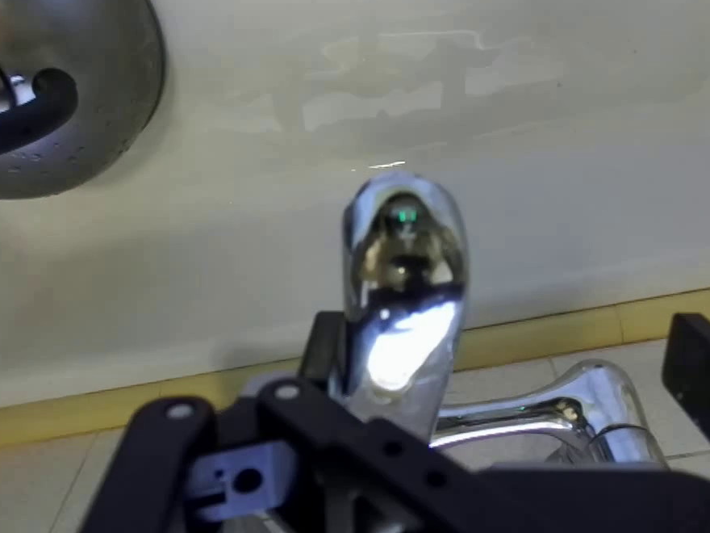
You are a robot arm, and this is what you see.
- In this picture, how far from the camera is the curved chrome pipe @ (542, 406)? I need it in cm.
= 25.2
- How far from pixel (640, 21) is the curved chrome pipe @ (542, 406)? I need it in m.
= 0.345
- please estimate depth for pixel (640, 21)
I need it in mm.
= 445
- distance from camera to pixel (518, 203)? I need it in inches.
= 18.7
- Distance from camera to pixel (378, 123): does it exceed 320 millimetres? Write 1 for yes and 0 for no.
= 1
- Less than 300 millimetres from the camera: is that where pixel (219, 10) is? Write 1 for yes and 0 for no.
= 0
